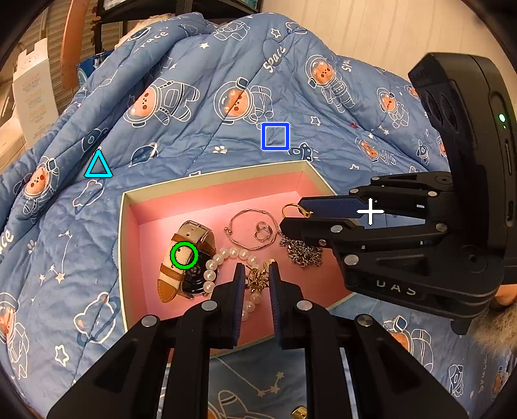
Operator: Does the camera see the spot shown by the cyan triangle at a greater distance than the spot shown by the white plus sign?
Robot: Yes
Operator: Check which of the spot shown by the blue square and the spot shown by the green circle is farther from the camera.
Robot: The spot shown by the blue square
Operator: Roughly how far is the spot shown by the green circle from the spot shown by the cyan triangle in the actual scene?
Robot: 23.6 centimetres
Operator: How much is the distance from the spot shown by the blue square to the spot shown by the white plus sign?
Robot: 23.8 centimetres
